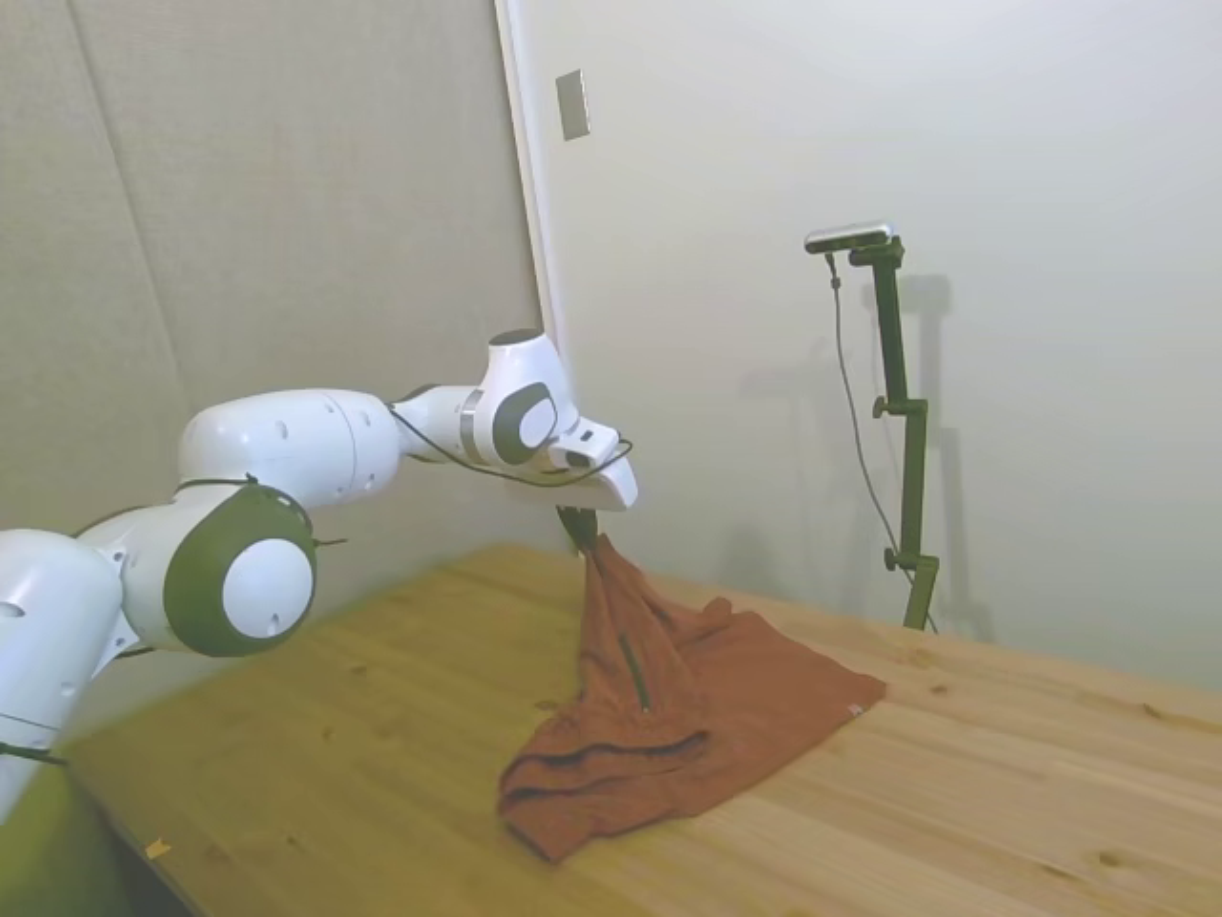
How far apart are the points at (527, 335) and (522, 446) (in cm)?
13.9
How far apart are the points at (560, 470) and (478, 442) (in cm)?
16.0
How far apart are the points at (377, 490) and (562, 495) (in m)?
0.37
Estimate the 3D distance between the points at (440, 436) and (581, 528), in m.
0.27
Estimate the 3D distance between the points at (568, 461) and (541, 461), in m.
0.04
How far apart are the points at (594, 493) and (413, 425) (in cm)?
25.1
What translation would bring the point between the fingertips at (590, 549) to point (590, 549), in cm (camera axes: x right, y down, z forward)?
0.0, -0.2, -1.8
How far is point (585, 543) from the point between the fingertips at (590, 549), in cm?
2.3
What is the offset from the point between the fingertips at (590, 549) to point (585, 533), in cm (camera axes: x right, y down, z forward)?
-0.7, -2.5, -3.2
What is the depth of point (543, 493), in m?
1.04
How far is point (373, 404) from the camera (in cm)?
68.1
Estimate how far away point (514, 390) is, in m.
0.87
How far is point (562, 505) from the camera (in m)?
1.05
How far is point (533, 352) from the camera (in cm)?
89.8
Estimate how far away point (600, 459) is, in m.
0.94
